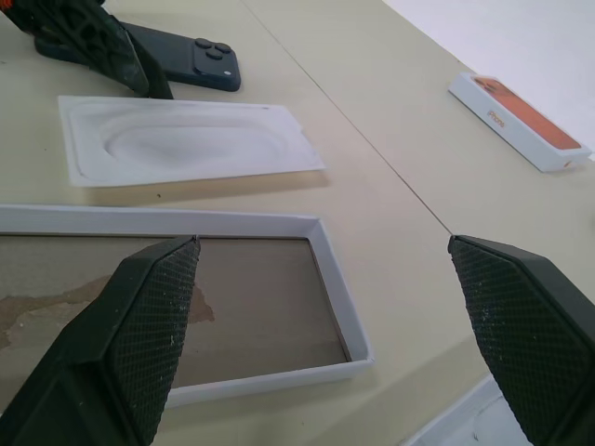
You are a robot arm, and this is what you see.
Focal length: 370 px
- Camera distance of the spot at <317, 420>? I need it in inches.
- Roughly 6.8 inches
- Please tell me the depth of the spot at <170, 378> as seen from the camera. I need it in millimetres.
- Roughly 79 millimetres
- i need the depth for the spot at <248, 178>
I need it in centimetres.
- Roughly 26.8 centimetres
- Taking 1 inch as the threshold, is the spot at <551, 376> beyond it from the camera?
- Yes
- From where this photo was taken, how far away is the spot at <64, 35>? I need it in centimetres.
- Roughly 23.7 centimetres
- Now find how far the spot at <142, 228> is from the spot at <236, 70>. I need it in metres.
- Roughly 0.208 metres
